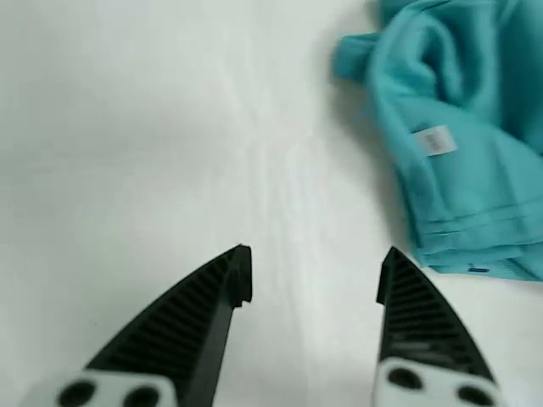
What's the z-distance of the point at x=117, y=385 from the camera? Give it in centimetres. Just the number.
7.1

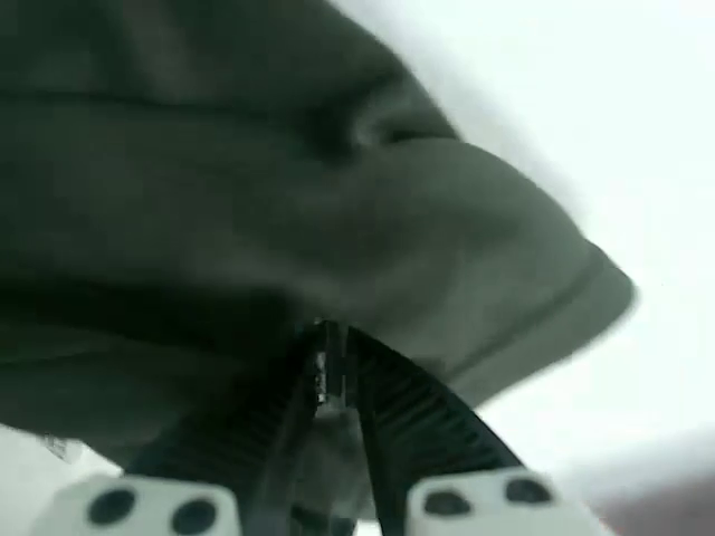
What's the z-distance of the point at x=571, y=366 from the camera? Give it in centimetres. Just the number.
17.8

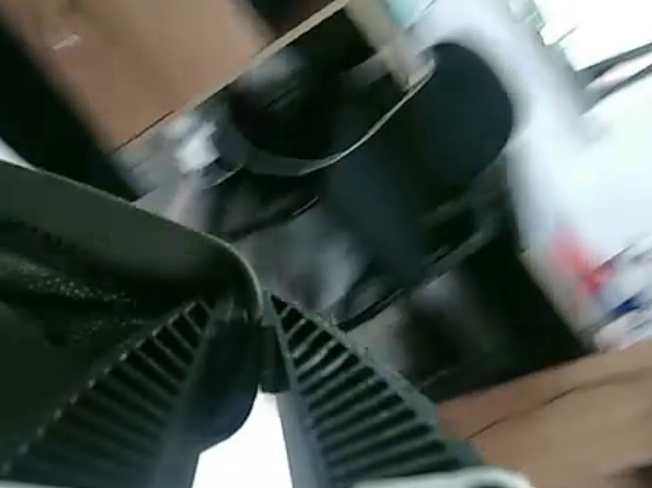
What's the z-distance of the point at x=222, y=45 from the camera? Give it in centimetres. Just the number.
126.6

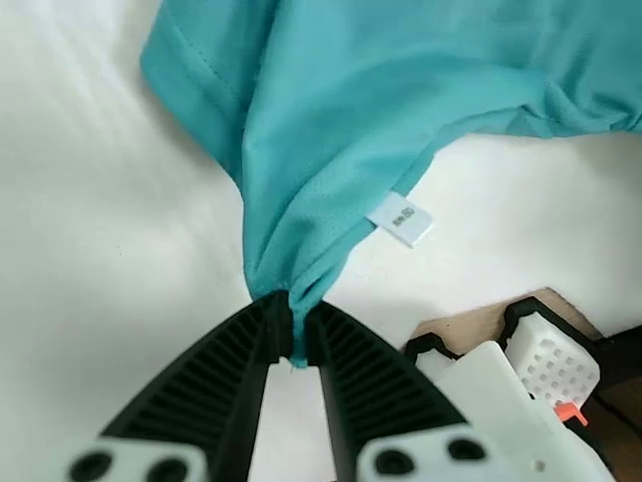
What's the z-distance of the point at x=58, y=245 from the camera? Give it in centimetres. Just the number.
17.6

